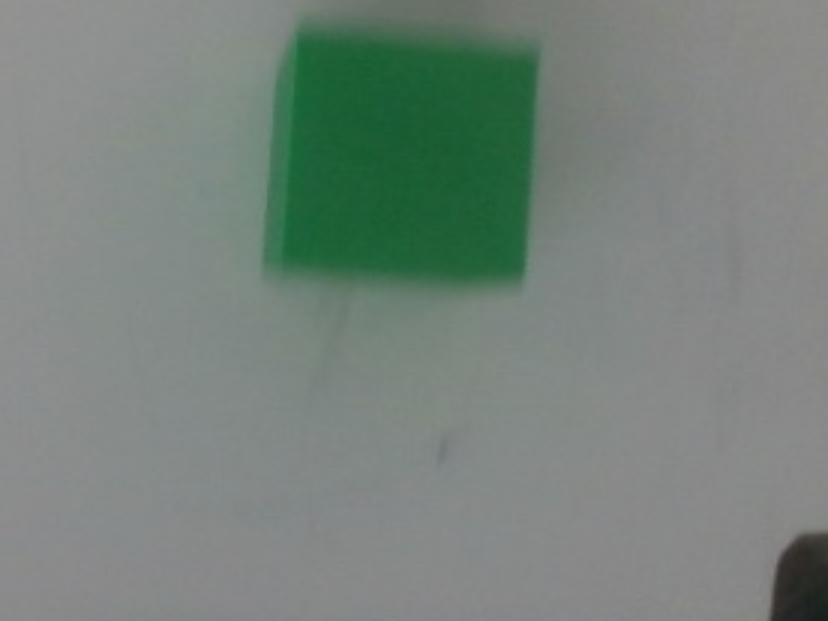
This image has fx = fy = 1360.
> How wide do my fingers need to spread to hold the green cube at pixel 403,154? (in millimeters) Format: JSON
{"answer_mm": 52}
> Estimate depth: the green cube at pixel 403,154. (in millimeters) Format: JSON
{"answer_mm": 267}
